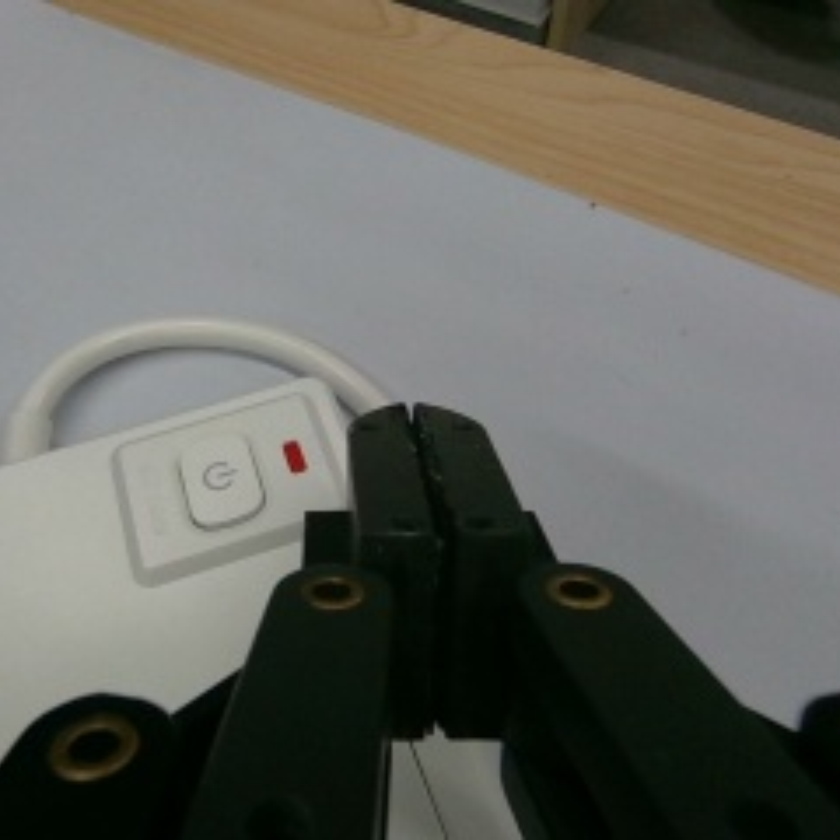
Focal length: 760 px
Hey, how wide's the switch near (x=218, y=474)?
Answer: 1.3 centimeters.
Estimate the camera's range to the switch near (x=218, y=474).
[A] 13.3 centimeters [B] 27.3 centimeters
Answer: A
